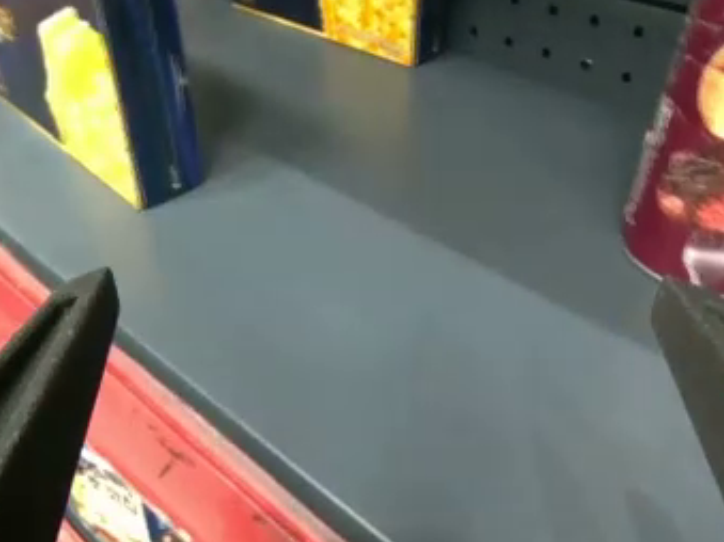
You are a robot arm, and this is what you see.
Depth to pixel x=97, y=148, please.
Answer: Around 13.3 in.
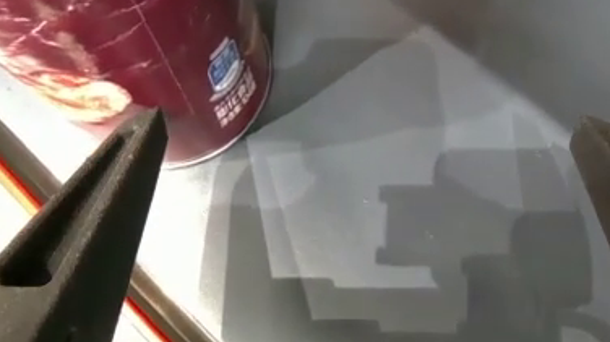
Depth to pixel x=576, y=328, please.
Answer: Around 6.5 in.
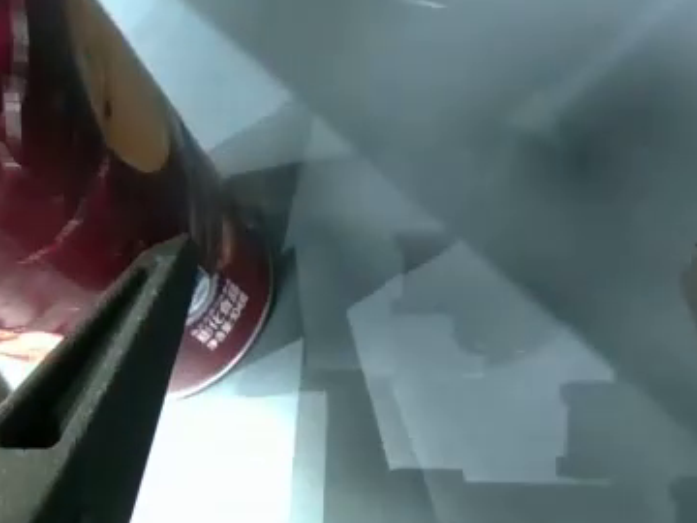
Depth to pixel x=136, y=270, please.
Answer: Around 4.4 in.
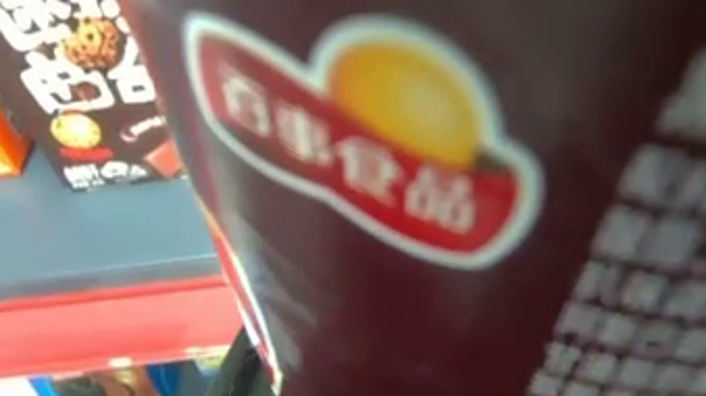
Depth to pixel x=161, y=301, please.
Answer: Around 12.5 in.
